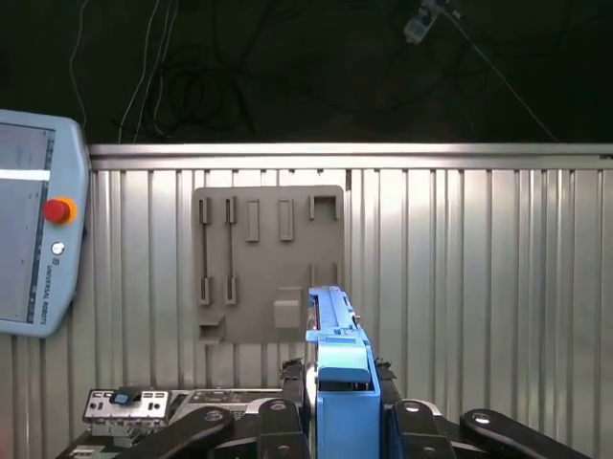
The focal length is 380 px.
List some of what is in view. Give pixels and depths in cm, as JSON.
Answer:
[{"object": "teach pendant", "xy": [34, 230], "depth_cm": 49.8}, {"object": "grey fixture plate", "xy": [269, 259], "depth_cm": 52.5}]

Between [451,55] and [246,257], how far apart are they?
1.22 m

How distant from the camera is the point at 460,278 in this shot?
1.754ft

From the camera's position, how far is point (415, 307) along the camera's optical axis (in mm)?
535

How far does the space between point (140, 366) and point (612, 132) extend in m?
1.68

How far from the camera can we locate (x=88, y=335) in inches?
21.05

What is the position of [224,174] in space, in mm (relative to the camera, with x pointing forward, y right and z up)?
(532, -115, 84)

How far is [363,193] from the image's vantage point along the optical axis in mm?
533

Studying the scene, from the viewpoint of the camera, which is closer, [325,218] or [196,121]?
[325,218]

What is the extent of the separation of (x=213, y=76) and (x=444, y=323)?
1.20 m

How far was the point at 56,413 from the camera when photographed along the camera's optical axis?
0.54 meters

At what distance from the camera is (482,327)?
21.08 inches

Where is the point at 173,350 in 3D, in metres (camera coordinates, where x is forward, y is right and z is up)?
(0.536, -0.188, -0.165)

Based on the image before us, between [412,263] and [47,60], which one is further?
[47,60]

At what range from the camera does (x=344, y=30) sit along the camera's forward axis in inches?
52.87

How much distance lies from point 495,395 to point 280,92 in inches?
45.74

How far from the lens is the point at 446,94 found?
1356mm
